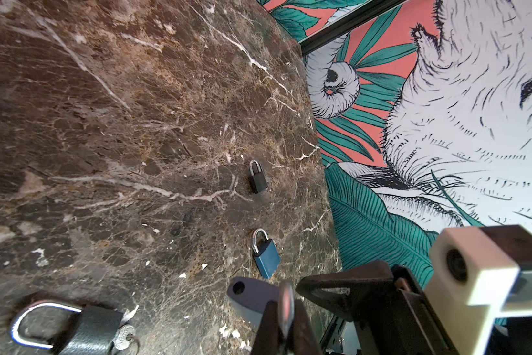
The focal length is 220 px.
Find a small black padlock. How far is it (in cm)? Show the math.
Location: (258, 180)
Endpoints: (252, 160), (260, 192)
Apparent size = √((260 - 252)² + (192 - 160)²) = 33 px
Real size ≈ 5.2 cm
Depth = focal length · real size / apparent size = 220 · 5.2 / 33 = 34.7 cm
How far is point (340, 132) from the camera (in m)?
0.697
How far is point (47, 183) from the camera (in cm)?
16.1
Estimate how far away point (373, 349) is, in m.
0.183
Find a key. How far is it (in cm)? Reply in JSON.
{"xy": [123, 337], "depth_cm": 17.9}
